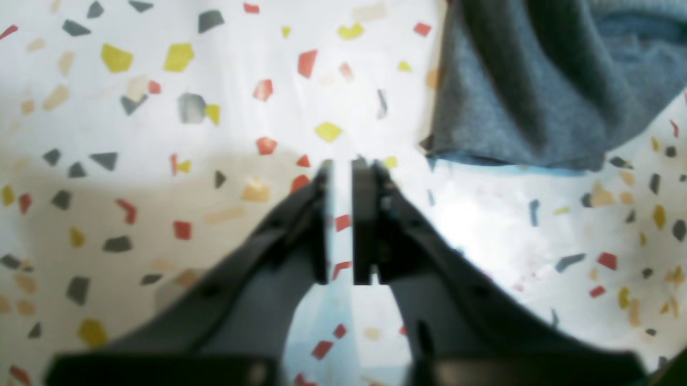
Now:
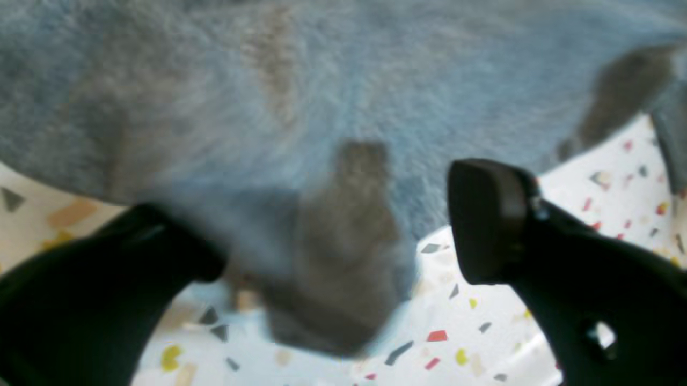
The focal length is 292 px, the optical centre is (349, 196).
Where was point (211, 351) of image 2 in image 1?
[429, 175]
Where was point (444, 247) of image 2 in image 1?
[644, 171]
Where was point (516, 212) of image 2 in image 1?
moved
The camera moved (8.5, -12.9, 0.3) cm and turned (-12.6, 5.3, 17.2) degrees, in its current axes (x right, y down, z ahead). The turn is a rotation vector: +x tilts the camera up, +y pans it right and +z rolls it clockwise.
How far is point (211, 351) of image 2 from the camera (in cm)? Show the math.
Match in image 1: (429, 175)
Lens distortion: small
With the camera's turn undone = (429, 175) rotated by (12.6, -5.3, -17.2) degrees = (384, 91)
Disparity in y = 91 − 351 = -260 px
Pixels from centre = 91 − 196 = -105 px
Depth = (focal length × move down − pixels from centre × move ahead) / disparity = (292 × (-12.9) − (-105) × 0.3) / (-260) = (-3766.8 − (-31.5)) / (-260) = -3735.3 / (-260) = 14.4 cm
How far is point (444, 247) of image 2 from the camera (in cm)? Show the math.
Match in image 1: (644, 171)
Lens distortion: small
With the camera's turn undone = (644, 171) rotated by (12.6, -5.3, -17.2) degrees = (584, 26)
Disparity in y = 26 − 247 = -221 px
Pixels from centre = 26 − 196 = -170 px
Depth = (focal length × move down − pixels from centre × move ahead) / disparity = (292 × (-12.9) − (-170) × 0.3) / (-221) = (-3766.8 − (-51)) / (-221) = -3715.8 / (-221) = 16.8 cm
